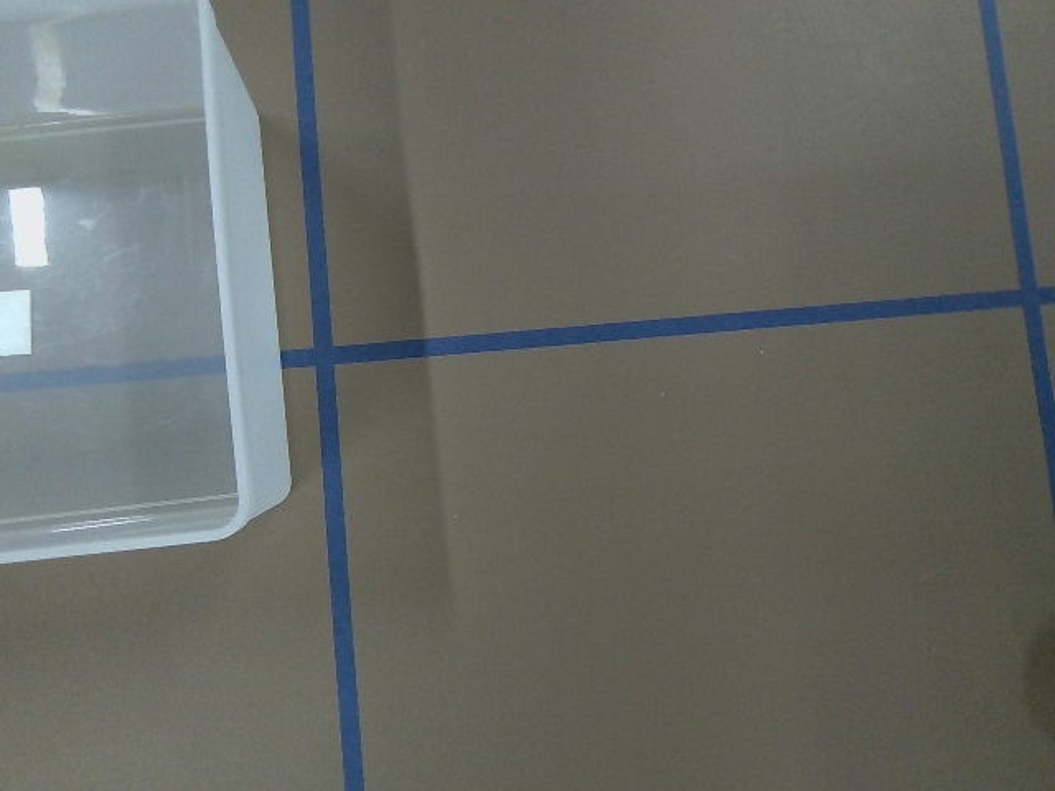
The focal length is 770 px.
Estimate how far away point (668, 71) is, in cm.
44.3
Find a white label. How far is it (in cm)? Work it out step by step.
Position in the image: (17, 305)
Opposite edges: (15, 292), (15, 355)
Size in the image = 355 − 292 = 63 px
Real size ≈ 3.4 cm
Distance from the camera = focal length × real size ÷ size in the image = 770 × 3.4 ÷ 63 = 41.6 cm
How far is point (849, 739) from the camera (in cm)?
41.6
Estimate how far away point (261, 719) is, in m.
0.403
